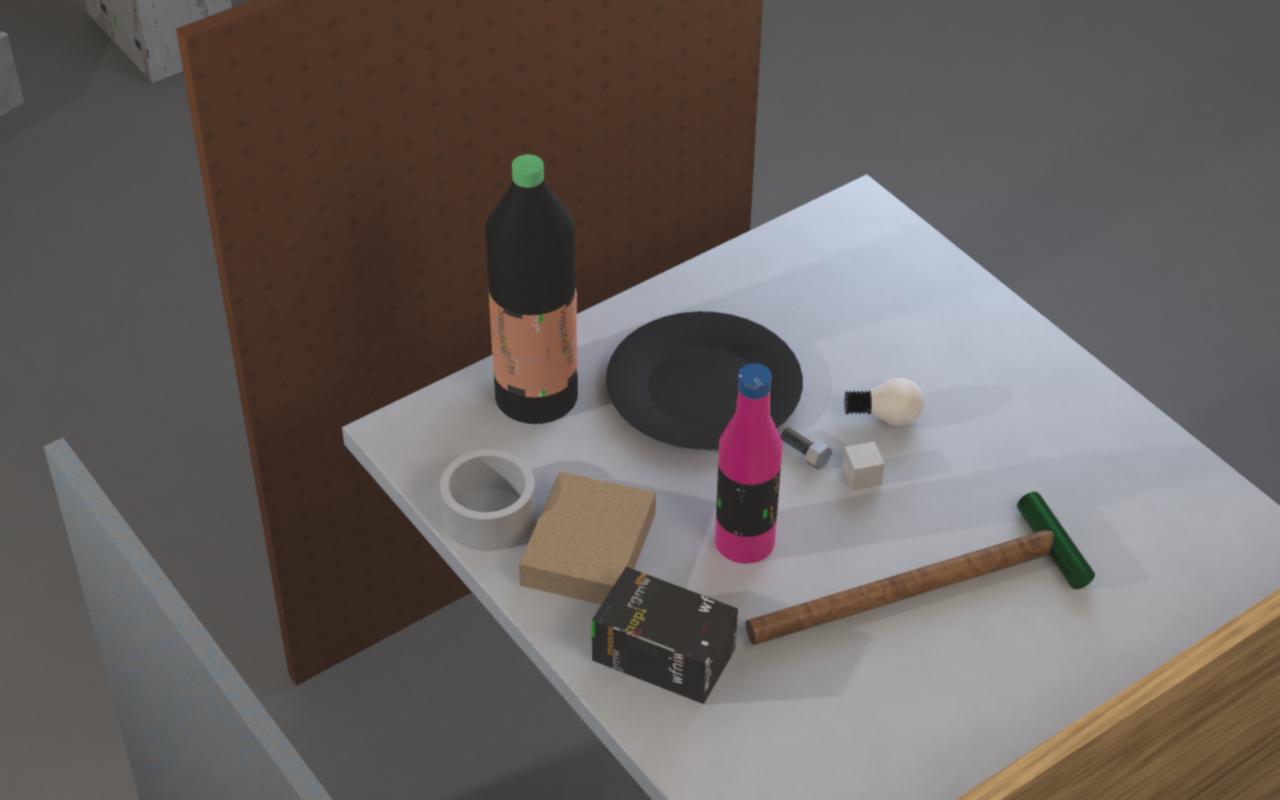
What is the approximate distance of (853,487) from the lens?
7.244 ft

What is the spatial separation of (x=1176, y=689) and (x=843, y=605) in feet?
1.384

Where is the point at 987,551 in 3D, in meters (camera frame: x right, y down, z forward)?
(0.338, 0.147, 2.121)

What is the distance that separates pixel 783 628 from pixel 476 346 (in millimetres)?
756

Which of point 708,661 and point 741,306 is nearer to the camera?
point 708,661

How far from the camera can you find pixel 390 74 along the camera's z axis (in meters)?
2.323

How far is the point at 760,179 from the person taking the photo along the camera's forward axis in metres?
3.607

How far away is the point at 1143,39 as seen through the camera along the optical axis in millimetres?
3890

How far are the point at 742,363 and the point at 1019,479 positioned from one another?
12.67 inches

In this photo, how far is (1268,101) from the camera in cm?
376.4

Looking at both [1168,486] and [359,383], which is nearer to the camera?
[1168,486]

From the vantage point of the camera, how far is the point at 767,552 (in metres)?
2.143

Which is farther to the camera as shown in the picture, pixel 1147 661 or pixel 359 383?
pixel 359 383

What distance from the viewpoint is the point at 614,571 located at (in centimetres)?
209.0

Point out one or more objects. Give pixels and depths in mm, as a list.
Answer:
- block (863, 466): 2191 mm

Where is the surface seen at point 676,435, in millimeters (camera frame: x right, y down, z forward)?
(38, 37, 2247)

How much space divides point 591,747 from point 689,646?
0.845m

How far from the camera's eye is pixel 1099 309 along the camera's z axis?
338.9 centimetres
